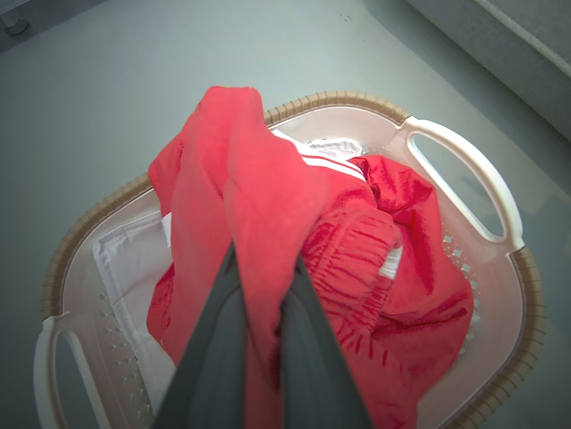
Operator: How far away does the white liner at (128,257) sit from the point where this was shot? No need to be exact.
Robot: About 24 cm
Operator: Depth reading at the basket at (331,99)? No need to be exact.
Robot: About 25 cm
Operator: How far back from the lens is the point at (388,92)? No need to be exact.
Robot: About 44 cm
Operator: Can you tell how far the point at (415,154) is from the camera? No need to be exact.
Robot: About 25 cm
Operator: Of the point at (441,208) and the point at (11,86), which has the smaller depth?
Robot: The point at (441,208)
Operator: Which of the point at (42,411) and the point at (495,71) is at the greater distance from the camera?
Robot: The point at (495,71)
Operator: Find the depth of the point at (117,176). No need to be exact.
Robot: About 38 cm
